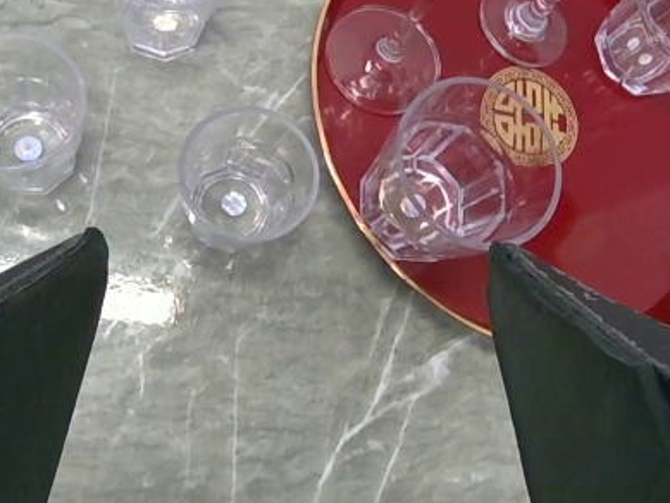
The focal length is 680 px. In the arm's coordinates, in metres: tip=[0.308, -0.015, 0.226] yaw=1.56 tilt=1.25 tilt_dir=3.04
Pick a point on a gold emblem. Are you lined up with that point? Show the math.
Gold emblem: pixel (508, 133)
Going straight down, the gripper lands at: (196, 350)
Gap right in the picture ~ 0.146 m
Gap up in the picture ~ 0.110 m
Picture right, in the arm's axes = (cos(yaw), sin(yaw)) = (cos(1.56), sin(1.56)) = (0.011, 1.000)
Picture up, in the arm's axes = (-sin(yaw), cos(yaw)) = (-1.000, 0.011)
Move = gap right * picture right + gap up * picture up = 0.146 * (0.011, 1.000) + 0.110 * (-1.000, 0.011) = (-0.108, 0.147) m
Goal = tip + move = (0.308, -0.015) + (-0.108, 0.147) = (0.200, 0.132) m
Distance to move = sqrt((-0.108)**2 + 0.147**2) = 0.182 m
Lined up (within 0.02 m)? 0.182 >= 0.02, so no
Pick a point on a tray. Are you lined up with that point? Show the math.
Tray: pixel (646, 228)
Going straight down, the gripper lands at: (196, 350)
Gap right in the picture ~ 0.279 m
Gap up in the picture ~ 0.087 m
Picture right, in the arm's axes = (cos(yaw), sin(yaw)) = (cos(1.56), sin(1.56)) = (0.011, 1.000)
Picture up, in the arm's axes = (-sin(yaw), cos(yaw)) = (-1.000, 0.011)
Move = gap right * picture right + gap up * picture up = 0.279 * (0.011, 1.000) + 0.087 * (-1.000, 0.011) = (-0.084, 0.280) m
Goal = tip + move = (0.308, -0.015) + (-0.084, 0.280) = (0.224, 0.265) m
Distance to move = sqrt((-0.084)**2 + 0.280**2) = 0.292 m
Lined up (within 0.02 m)? 0.292 >= 0.02, so no
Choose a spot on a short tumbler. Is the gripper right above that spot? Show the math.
Short tumbler: pixel (4, 92)
Going straight down, the gripper lands at: (196, 350)
Gap right in the picture ~ -0.111 m
Gap up in the picture ~ 0.125 m
Picture right, in the arm's axes = (cos(yaw), sin(yaw)) = (cos(1.56), sin(1.56)) = (0.011, 1.000)
Picture up, in the arm's axes = (-sin(yaw), cos(yaw)) = (-1.000, 0.011)
Move = gap right * picture right + gap up * picture up = -0.111 * (0.011, 1.000) + 0.125 * (-1.000, 0.011) = (-0.126, -0.110) m
Goal = tip + move = (0.308, -0.015) + (-0.126, -0.110) = (0.182, -0.125) m
Distance to move = sqrt((-0.126)**2 + (-0.110)**2) = 0.167 m
Lined up (within 0.02 m)? 0.167 >= 0.02, so no
